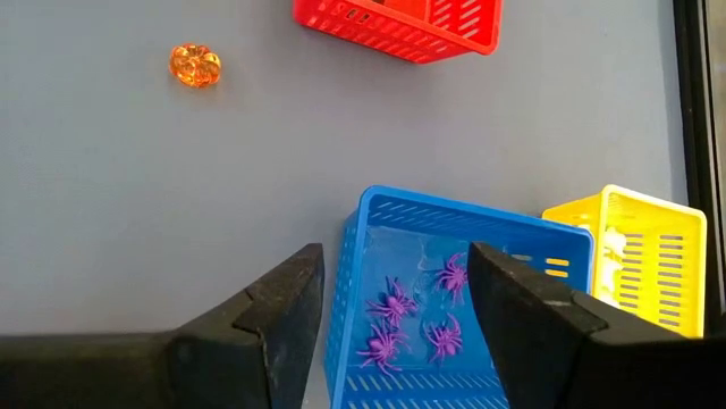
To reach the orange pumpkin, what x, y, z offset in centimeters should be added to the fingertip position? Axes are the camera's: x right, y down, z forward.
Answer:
-9.1, -8.7, 7.1
